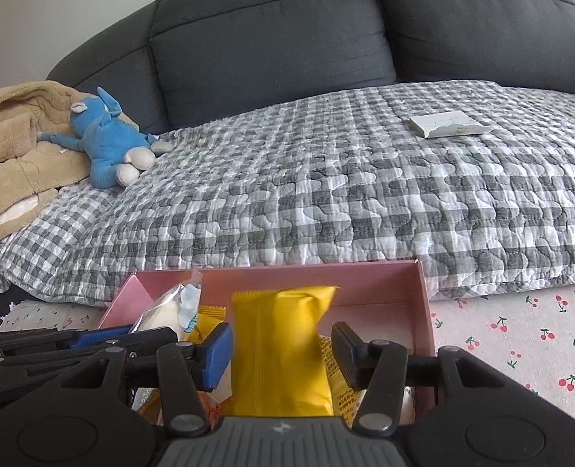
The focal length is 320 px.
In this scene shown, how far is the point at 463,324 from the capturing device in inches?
8.30

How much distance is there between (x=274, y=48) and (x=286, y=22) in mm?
73

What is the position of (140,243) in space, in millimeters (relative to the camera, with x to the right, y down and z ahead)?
(-164, 10, 331)

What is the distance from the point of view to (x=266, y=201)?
303mm

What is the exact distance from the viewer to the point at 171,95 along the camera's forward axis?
2.342 feet

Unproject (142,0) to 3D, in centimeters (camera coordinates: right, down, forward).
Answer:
(-46.7, -78.5, 76.3)

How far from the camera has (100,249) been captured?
0.35m

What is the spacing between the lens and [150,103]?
0.73 metres

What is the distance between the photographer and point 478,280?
8.47 inches

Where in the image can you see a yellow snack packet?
(281, 349)

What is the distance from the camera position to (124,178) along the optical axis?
52.5cm

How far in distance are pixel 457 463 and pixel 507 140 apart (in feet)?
1.14

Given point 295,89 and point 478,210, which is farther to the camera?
point 295,89

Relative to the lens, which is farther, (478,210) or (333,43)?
(333,43)

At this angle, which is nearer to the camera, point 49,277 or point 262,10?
point 49,277

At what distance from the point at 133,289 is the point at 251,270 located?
12.3cm

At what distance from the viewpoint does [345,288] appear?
0.771 ft

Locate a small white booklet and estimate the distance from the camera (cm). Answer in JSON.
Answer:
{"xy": [447, 124], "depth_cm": 31.7}

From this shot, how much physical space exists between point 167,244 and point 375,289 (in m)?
0.21
